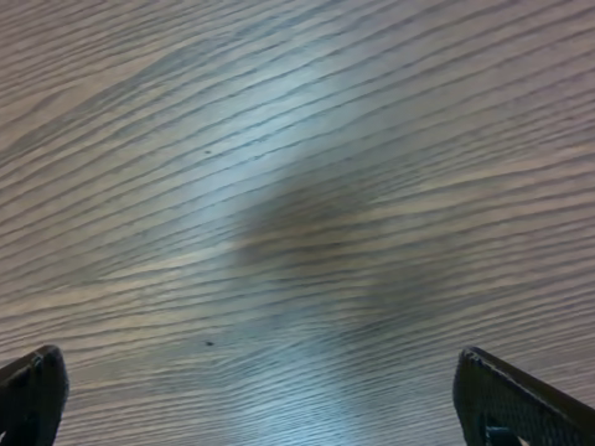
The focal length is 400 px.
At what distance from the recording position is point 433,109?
23.6 centimetres

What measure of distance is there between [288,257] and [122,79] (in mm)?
148

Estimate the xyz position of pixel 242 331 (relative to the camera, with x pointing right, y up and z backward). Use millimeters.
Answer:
(-36, -69, -256)

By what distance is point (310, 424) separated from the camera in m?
0.265

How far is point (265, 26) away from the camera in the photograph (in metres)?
0.229

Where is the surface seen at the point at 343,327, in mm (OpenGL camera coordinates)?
(28, -65, -255)

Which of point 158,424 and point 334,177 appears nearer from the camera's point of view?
point 334,177

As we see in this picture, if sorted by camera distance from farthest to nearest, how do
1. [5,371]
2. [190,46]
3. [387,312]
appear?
1. [387,312]
2. [190,46]
3. [5,371]

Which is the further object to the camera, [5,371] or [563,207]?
[563,207]

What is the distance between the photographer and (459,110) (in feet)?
0.775

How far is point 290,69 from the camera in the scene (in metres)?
0.232

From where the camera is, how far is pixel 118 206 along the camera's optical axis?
24.4cm

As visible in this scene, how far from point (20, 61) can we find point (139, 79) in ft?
0.254

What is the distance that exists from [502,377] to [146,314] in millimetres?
223

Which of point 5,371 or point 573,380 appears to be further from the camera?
point 573,380

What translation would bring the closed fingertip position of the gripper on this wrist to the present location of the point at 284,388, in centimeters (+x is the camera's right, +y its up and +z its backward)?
(0.1, -7.3, -16.7)

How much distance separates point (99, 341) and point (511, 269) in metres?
0.263

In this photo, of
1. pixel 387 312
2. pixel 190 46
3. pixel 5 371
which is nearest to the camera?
pixel 5 371

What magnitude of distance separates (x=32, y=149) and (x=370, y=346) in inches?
9.71

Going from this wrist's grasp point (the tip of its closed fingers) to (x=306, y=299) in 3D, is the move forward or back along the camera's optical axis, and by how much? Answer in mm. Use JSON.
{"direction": "forward", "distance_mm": 158}

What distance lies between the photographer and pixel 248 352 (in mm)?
258

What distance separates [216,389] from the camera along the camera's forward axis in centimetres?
26.2

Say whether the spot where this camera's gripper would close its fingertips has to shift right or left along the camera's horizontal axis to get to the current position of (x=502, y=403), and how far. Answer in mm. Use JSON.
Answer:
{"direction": "right", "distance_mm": 49}

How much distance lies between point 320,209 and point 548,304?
0.146m

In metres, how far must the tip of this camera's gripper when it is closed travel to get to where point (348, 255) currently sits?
0.160

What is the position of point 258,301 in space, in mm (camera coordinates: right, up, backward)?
(-25, -50, -253)

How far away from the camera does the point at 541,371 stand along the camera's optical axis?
0.259 meters
